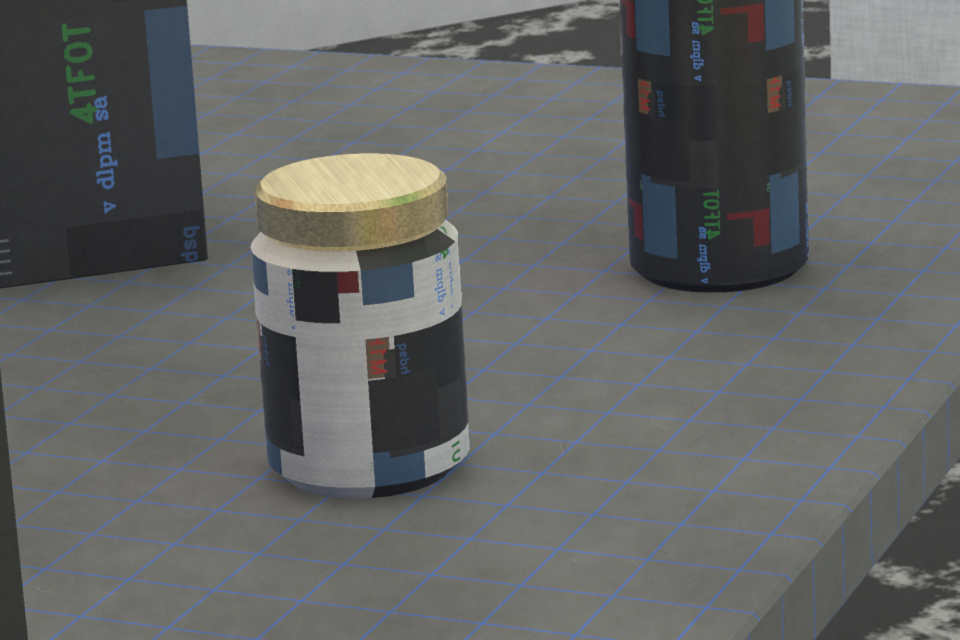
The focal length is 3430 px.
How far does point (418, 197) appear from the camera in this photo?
1.042 metres

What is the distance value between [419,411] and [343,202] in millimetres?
71

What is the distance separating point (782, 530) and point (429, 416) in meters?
0.117

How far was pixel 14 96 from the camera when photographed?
1271mm

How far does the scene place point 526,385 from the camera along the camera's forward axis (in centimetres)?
115.8

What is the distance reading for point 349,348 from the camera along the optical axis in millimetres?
1044

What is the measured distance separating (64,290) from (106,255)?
0.024 m

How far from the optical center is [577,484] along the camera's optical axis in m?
1.068

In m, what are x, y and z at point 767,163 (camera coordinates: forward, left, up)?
(1.227, -0.103, 0.056)

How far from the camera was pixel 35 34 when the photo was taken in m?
1.267

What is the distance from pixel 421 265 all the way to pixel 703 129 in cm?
20.7

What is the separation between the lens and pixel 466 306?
48.90 inches

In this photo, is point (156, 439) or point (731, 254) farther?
point (731, 254)

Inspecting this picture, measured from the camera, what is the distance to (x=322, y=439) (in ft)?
3.464

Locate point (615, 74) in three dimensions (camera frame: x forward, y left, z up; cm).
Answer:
(155.0, -6.1, 11.1)

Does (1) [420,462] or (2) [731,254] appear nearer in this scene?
(1) [420,462]
